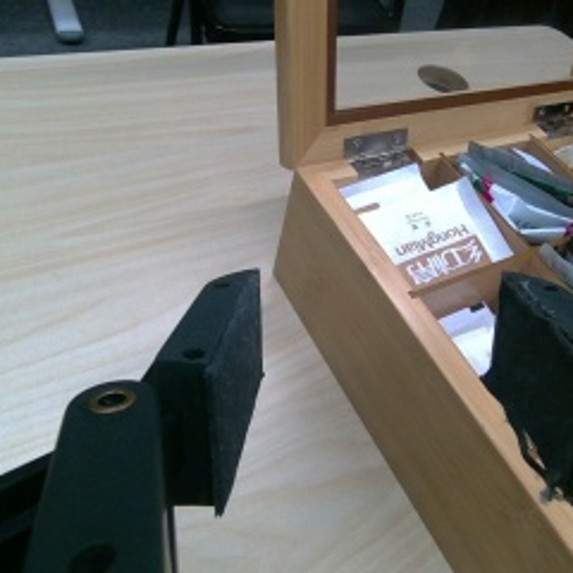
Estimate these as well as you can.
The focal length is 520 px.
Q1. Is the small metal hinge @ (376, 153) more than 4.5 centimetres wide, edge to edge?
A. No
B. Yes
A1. A.

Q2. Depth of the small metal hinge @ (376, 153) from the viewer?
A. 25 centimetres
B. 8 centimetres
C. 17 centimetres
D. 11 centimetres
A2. A.

